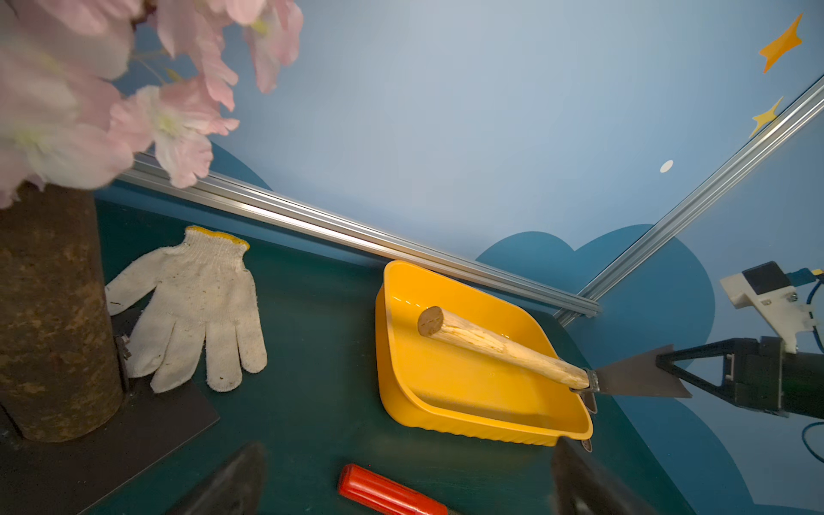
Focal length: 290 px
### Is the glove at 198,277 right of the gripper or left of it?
left

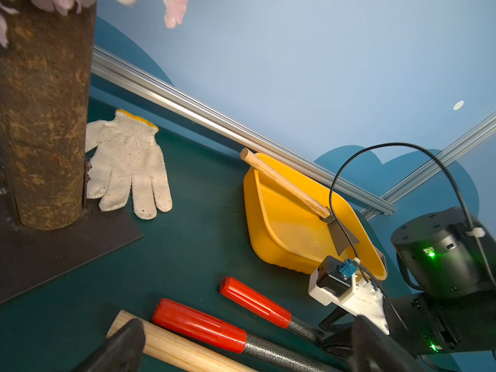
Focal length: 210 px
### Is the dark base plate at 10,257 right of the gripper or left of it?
left

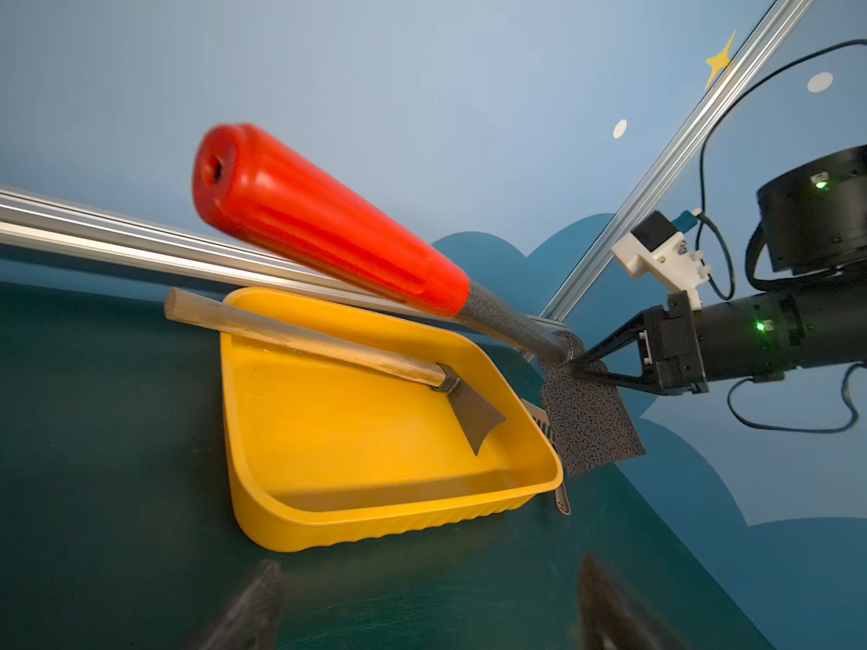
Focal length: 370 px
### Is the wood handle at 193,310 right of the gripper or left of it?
left

